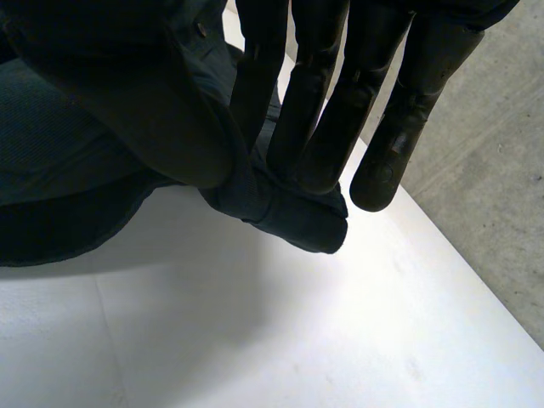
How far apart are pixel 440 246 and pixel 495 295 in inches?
4.24

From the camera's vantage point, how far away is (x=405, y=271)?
41.8 centimetres

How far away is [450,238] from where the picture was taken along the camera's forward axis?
0.55m

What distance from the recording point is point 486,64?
52.1 centimetres

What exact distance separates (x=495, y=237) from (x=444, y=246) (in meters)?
0.07

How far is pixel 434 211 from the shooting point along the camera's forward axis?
22.26 inches

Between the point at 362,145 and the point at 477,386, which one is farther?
the point at 362,145

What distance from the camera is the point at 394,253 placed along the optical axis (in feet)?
1.42

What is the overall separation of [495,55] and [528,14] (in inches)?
2.42

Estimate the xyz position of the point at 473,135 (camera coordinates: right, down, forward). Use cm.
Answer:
(32.6, -10.5, 52.9)

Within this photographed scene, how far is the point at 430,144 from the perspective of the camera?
574 mm

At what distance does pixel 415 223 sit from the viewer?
0.51 m

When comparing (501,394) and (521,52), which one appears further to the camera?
(521,52)

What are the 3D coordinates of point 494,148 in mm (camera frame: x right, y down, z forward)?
(346, -81, 510)

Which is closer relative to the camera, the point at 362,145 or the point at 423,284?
the point at 423,284

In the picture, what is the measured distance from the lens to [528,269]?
476mm

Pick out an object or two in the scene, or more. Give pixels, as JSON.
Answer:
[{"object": "shorts", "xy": [293, 217]}, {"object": "table", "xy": [254, 341]}]

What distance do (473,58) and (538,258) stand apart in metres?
0.32
